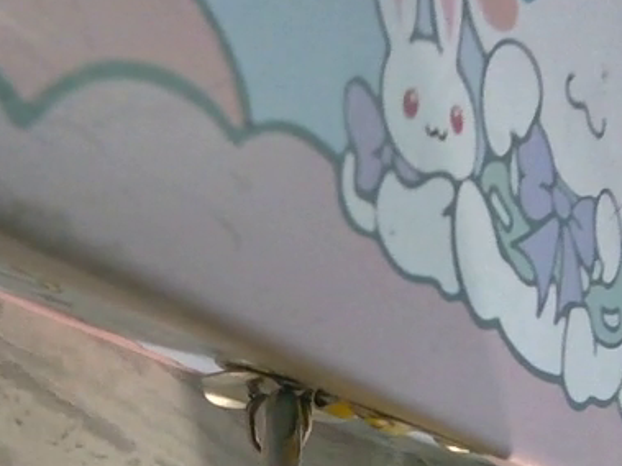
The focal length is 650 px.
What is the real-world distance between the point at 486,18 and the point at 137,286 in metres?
0.04

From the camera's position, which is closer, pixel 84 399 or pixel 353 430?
pixel 84 399

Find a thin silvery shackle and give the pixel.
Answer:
[256, 422]

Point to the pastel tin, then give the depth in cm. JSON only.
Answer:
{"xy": [227, 173], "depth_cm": 4.6}

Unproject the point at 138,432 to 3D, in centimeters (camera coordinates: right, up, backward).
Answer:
(-3.2, -3.7, -11.5)

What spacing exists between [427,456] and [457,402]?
127mm

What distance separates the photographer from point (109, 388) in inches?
4.39

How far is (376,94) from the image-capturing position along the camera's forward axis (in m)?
0.06

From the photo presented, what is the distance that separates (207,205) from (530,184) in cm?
4.1

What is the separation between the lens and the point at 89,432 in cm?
10.8

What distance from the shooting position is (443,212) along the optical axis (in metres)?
0.06

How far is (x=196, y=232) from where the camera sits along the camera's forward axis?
0.144 ft

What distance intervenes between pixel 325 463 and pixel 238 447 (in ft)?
0.09

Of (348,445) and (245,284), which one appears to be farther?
(348,445)

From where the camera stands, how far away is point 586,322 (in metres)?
0.08

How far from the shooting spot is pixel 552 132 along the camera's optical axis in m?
0.07

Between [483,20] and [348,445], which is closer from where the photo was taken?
[483,20]

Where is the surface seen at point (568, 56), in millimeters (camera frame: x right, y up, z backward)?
(29, 20, -76)

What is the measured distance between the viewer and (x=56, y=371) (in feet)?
0.34
